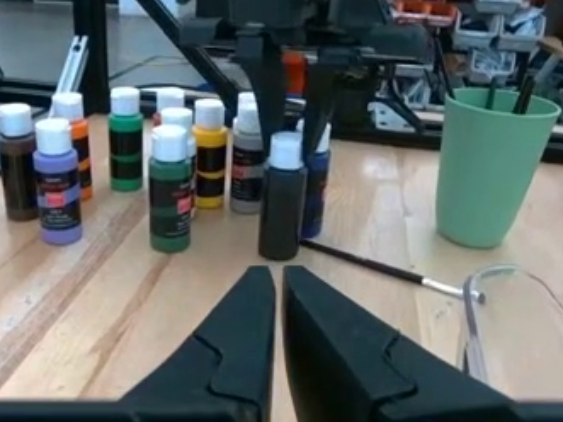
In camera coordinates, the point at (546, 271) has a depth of 0.469 m.
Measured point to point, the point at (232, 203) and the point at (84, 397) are 0.255 m apart.
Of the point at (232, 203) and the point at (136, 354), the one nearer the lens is the point at (136, 354).
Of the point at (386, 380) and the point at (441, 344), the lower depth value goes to the point at (386, 380).
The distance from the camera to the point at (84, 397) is 0.296 m.
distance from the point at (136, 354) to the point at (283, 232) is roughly 0.158 m
